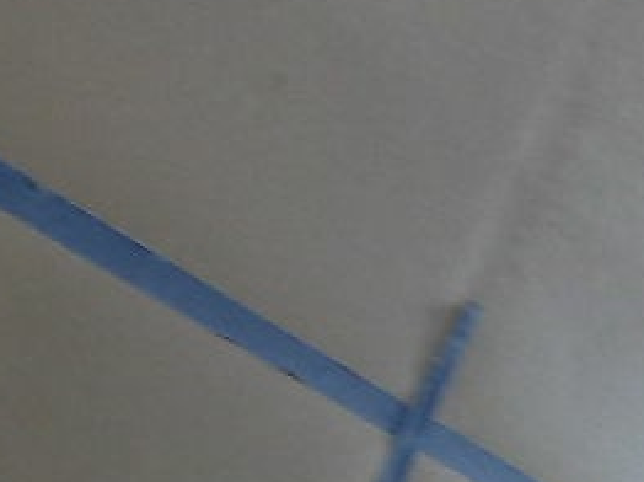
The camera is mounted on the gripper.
distance from the surface at (87, 70) to the surface at (320, 306) is roughly 89 mm
The z-distance from the camera to the surface at (281, 392) is 311 mm.
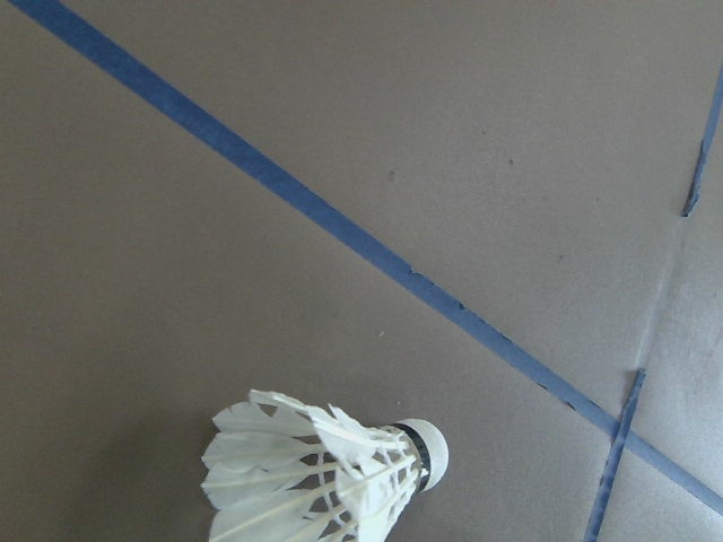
distance from the surface at (634, 148) to the surface at (443, 54) is roughly 154 mm
The z-distance from the camera to the surface at (567, 117) is 299 mm.
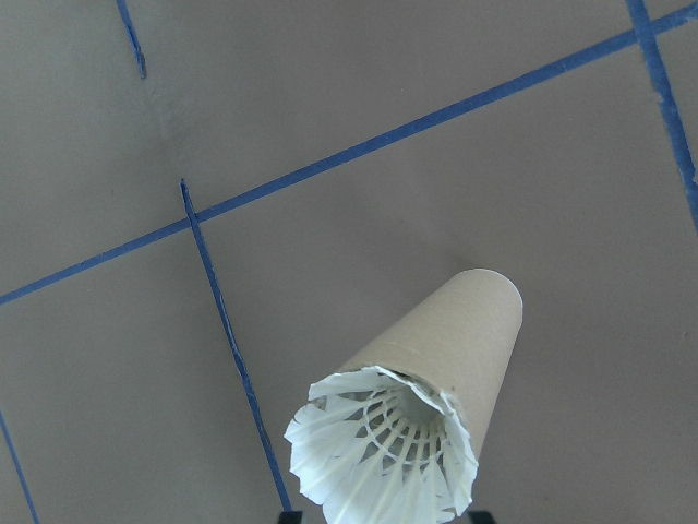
distance from the surface at (472, 255) to the surface at (375, 78) is roughly 156 mm
The z-distance from the camera to the surface at (179, 138) is 466 mm.
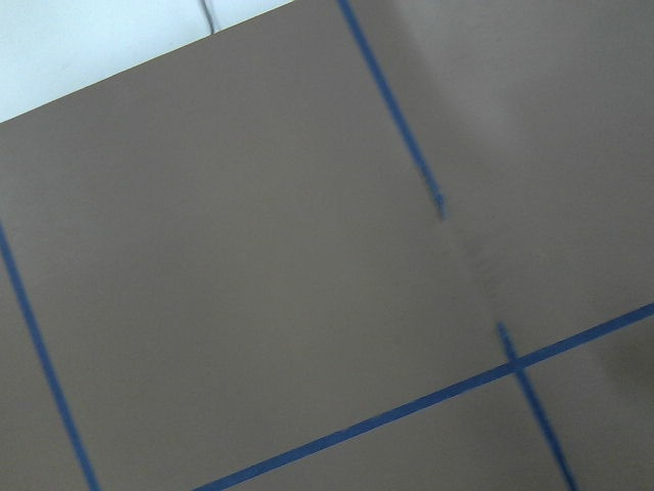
distance from the surface at (91, 109) to the surface at (644, 257) is roughly 485 mm
The z-distance from the camera to the surface at (644, 257) is 391 mm.
